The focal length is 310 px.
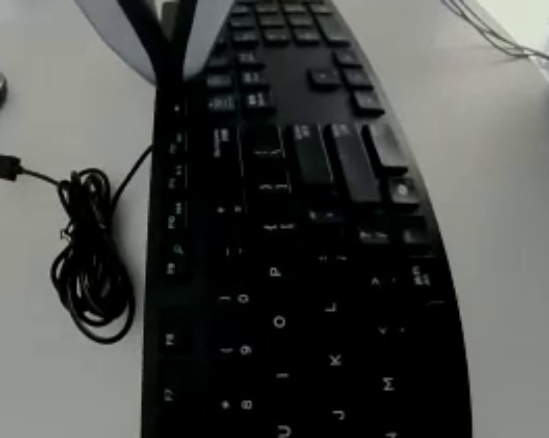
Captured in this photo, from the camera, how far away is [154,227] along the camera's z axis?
136 millimetres

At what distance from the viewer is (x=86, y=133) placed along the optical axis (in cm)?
18.3

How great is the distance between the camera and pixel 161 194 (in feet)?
0.47

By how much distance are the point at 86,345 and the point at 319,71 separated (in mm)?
196

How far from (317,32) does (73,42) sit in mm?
207

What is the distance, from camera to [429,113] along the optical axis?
7.96 inches

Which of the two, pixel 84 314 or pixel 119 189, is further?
pixel 119 189

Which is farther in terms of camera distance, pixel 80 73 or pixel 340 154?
pixel 80 73

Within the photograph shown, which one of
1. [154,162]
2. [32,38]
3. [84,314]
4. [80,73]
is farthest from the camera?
[32,38]

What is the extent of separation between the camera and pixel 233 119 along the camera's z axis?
16.6 centimetres

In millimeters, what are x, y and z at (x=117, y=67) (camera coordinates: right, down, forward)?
(-109, -122, 216)

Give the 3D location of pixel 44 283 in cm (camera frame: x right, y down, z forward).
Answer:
(-12.0, 3.0, 13.4)

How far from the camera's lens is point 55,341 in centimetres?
12.0

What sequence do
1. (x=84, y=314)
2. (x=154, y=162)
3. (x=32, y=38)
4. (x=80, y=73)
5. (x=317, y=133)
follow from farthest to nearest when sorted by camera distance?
(x=32, y=38)
(x=80, y=73)
(x=317, y=133)
(x=154, y=162)
(x=84, y=314)

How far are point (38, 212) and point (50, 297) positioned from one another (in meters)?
0.06

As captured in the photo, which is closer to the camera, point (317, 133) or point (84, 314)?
point (84, 314)

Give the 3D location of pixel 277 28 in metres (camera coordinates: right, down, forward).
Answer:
(0.008, -0.125, 0.204)

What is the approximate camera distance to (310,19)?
0.700 ft

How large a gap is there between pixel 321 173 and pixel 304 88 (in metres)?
0.06

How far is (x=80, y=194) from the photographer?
14.2 centimetres

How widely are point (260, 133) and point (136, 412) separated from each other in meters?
0.15

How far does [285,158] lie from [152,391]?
0.12m

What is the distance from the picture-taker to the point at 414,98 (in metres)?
0.21
